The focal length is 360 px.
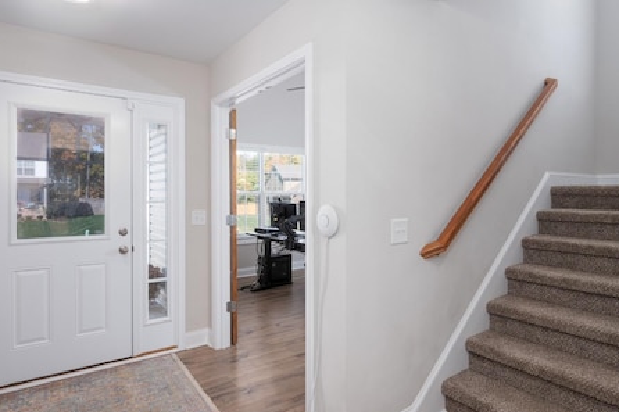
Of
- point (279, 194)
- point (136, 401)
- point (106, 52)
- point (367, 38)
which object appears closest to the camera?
point (367, 38)

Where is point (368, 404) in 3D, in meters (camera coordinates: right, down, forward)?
(0.29, 1.01, 1.84)

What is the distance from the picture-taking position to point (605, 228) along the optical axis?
2.62m

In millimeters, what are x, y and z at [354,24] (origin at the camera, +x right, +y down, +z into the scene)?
(211, -884, 1756)

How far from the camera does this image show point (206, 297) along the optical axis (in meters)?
3.13

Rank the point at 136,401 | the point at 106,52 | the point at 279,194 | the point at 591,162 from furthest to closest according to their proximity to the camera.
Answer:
1. the point at 279,194
2. the point at 591,162
3. the point at 106,52
4. the point at 136,401

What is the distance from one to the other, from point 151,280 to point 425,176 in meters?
2.27

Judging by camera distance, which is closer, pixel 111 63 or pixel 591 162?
pixel 111 63

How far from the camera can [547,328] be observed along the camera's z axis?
7.20 ft

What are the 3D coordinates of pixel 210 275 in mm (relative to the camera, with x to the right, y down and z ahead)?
(-897, 620, 3122)

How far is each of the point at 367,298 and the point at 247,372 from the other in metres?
1.35

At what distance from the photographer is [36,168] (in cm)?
238

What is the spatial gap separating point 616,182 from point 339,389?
357 cm

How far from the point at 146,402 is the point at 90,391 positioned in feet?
1.44

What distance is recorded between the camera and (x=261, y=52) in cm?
237

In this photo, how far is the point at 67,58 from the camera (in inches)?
97.4

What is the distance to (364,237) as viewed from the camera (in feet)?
5.95

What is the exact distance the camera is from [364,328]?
5.97 feet

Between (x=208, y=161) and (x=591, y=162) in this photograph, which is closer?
(x=208, y=161)

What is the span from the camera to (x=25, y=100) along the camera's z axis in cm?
233

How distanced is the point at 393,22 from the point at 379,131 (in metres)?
0.59

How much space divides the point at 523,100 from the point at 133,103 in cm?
301

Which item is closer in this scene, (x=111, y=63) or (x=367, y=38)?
(x=367, y=38)
